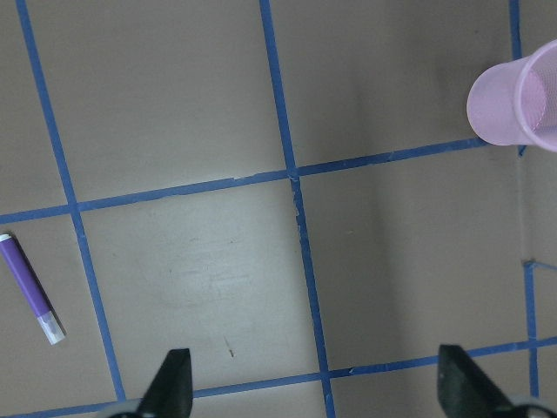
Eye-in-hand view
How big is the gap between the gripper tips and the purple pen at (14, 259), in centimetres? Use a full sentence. The purple pen at (14, 259) is located 40.8 centimetres from the end effector's fingertips.
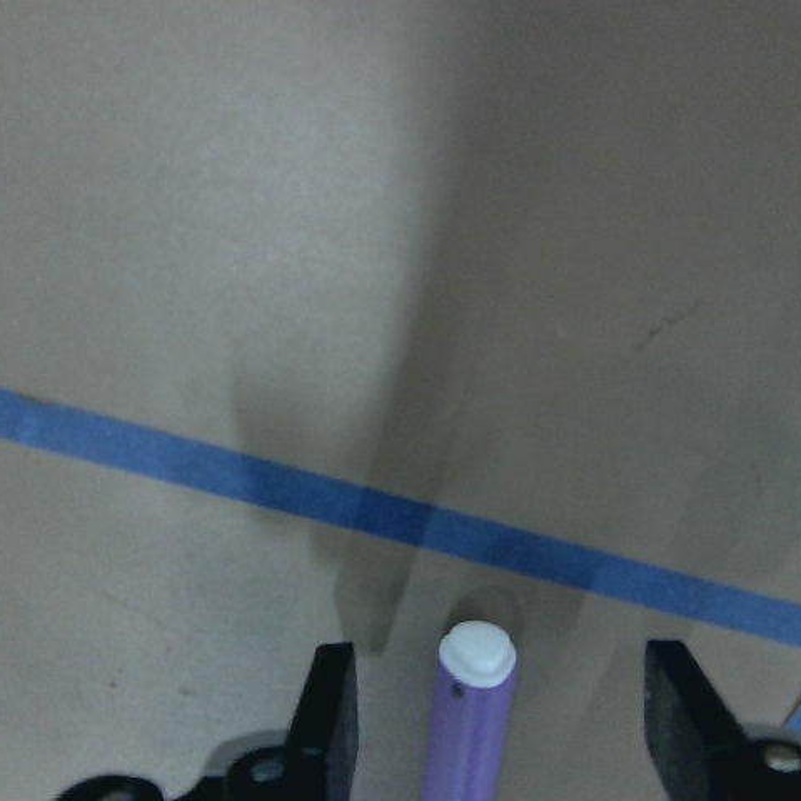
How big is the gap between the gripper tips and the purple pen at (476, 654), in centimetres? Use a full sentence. The purple pen at (476, 654) is located 1.3 centimetres from the end effector's fingertips.
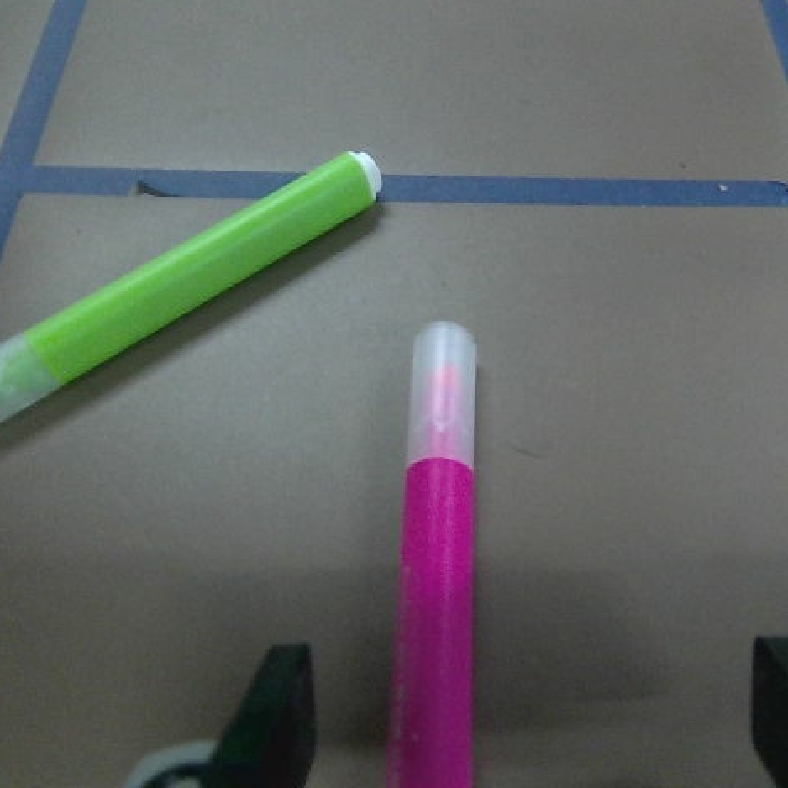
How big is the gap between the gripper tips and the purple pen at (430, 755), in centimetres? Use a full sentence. The purple pen at (430, 755) is located 2.7 centimetres from the end effector's fingertips.
